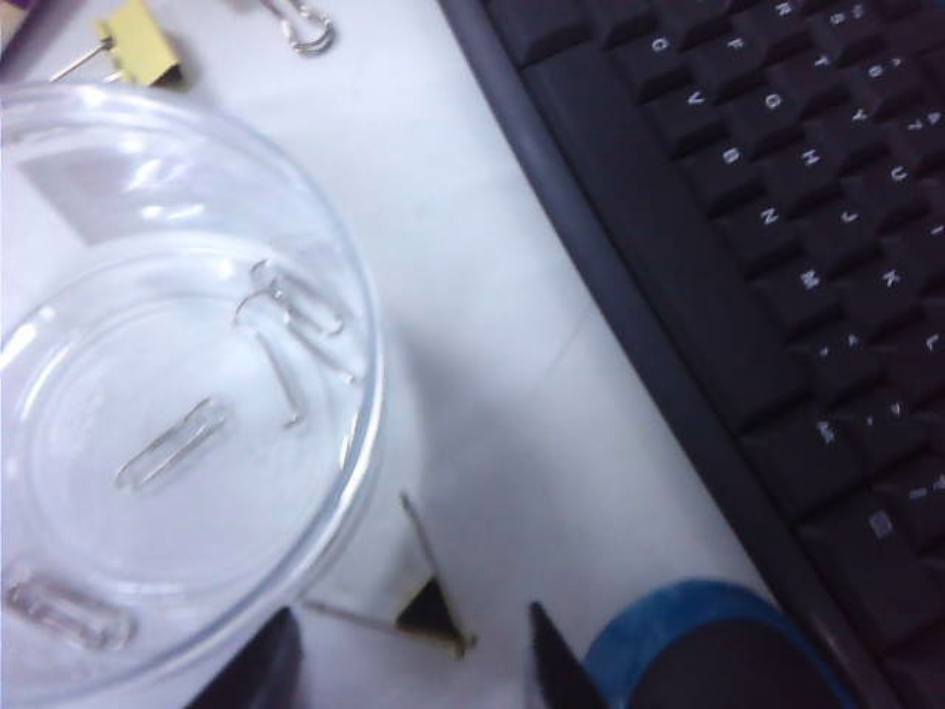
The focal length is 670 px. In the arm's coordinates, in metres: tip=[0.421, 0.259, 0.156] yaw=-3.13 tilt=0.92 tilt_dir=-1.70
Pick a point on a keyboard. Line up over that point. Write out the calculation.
Keyboard: pixel (733, 158)
Going straight down, the gripper lands at: (391, 608)
Offset right in the picture ~ 0.081 m
Offset up in the picture ~ 0.115 m
Picture right, in the arm's axes = (cos(yaw), sin(yaw)) = (cos(-3.13), sin(-3.13)) = (-1.000, -0.012)
Picture up, in the arm's axes = (-sin(yaw), cos(yaw)) = (0.012, -1.000)
Move = offset right * picture right + offset up * picture up = 0.081 * (-1.000, -0.012) + 0.115 * (0.012, -1.000) = (-0.080, -0.116) m
New position = tip + move = (0.421, 0.259) + (-0.080, -0.116) = (0.341, 0.143) m
Distance to move = sqrt((-0.080)**2 + (-0.116)**2) = 0.141 m
Lined up already (within 0.02 m)? 0.141 >= 0.02, so no
